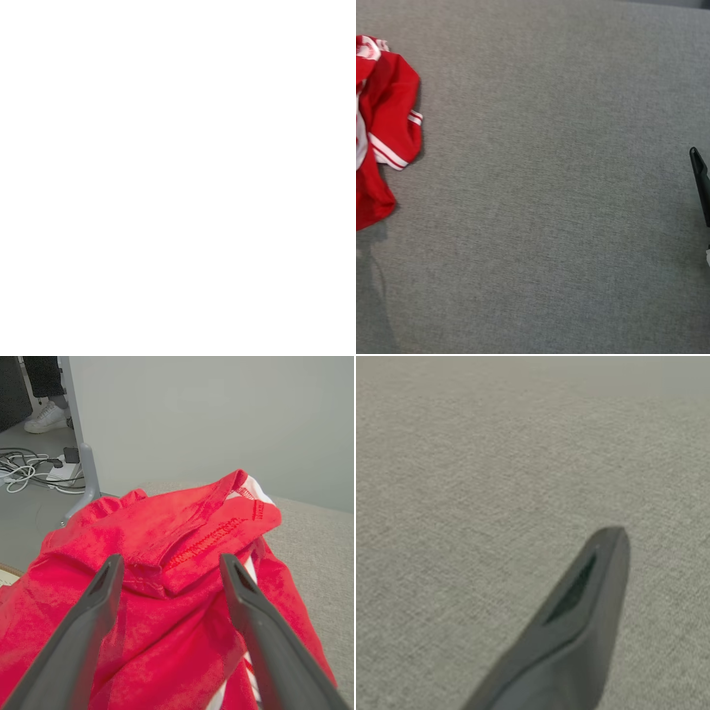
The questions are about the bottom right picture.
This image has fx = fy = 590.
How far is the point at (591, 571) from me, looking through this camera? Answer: Around 98 mm.
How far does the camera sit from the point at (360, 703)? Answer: Around 197 mm.
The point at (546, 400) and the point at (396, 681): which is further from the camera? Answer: The point at (546, 400).
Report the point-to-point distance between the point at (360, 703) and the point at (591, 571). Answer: Around 121 mm.
